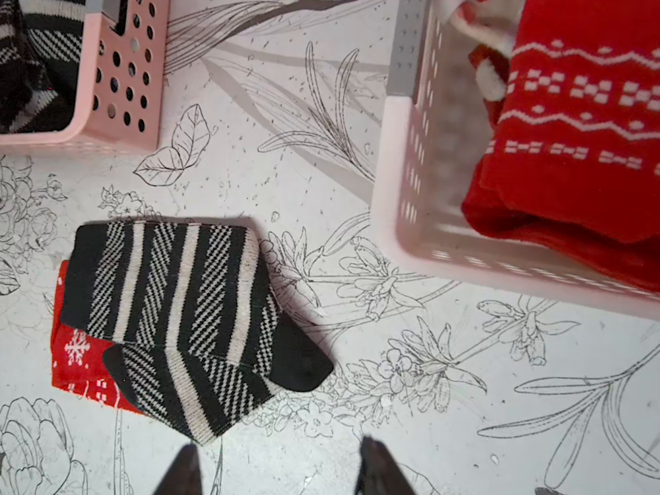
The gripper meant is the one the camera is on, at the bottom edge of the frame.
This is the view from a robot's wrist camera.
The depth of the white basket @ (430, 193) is 248 mm.
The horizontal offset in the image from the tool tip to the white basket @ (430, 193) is 82 mm right.
